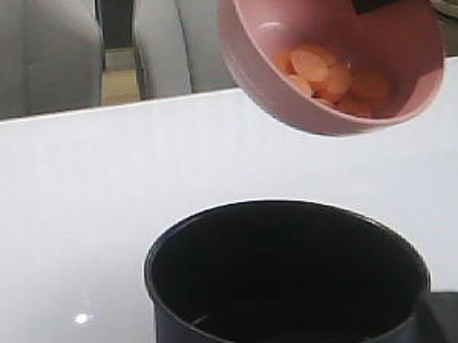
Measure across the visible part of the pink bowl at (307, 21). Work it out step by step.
True size ≈ 12.4 cm
Edge pixels: (219, 21), (437, 21)
Apparent size = 437 − 219 = 218 px
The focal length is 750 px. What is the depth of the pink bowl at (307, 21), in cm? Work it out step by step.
Distance = focal length × true size ÷ apparent size = 750 × 12.4 ÷ 218 = 42.7 cm
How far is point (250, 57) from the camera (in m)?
0.37
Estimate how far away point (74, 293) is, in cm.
58.2
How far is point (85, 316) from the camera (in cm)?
55.5
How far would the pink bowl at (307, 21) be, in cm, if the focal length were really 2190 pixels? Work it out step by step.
Distance = focal length × true size ÷ apparent size = 2190 × 12.4 ÷ 218 = 124.6 cm
